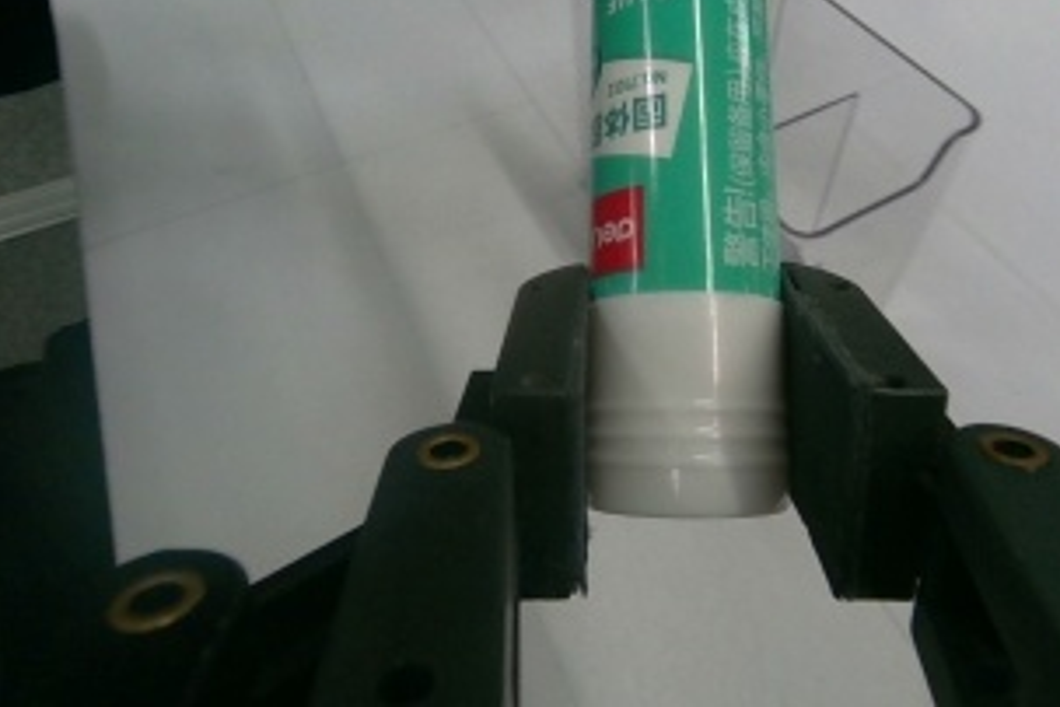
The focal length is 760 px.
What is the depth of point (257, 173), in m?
0.332
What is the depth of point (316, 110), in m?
0.357
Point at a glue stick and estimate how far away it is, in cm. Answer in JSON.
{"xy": [683, 229], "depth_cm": 9.2}
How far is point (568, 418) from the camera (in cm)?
7.4
